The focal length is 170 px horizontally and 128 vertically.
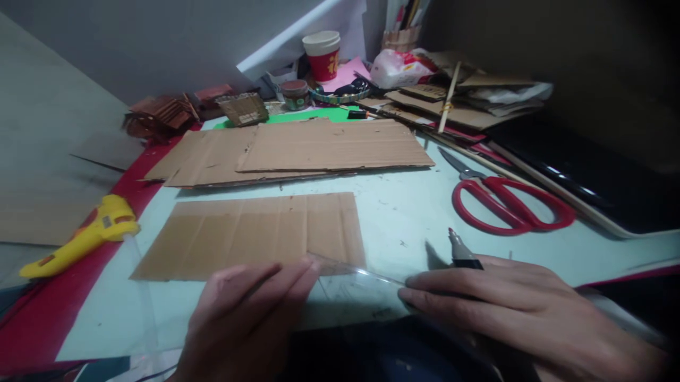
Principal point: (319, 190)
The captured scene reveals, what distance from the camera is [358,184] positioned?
8.74 inches

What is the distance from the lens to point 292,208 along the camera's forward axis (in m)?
0.20

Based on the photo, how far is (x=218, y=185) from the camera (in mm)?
227

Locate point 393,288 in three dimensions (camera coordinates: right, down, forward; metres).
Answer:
(0.063, 0.111, 0.141)

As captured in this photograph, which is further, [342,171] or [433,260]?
[342,171]

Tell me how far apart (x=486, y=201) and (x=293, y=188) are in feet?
0.74

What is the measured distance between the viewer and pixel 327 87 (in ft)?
1.26

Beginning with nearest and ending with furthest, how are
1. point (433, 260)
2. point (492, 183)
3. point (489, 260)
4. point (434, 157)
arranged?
point (489, 260)
point (433, 260)
point (492, 183)
point (434, 157)

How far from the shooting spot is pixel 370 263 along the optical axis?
15.6 cm

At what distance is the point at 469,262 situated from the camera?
0.12 meters

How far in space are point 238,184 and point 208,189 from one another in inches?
2.70

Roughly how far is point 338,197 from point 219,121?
40.8 cm

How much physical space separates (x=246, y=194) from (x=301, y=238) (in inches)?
4.65

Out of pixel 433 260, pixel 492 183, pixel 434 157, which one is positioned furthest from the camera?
pixel 434 157

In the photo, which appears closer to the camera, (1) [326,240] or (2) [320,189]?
(1) [326,240]

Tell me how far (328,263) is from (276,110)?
0.44m

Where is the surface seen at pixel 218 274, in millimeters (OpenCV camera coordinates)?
(-83, 91, 135)

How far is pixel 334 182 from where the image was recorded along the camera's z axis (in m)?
0.23

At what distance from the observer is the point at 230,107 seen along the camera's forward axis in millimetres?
319

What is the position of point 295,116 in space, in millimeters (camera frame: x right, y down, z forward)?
(-54, -221, 367)

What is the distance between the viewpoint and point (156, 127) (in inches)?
13.10

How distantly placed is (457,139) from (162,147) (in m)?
0.55
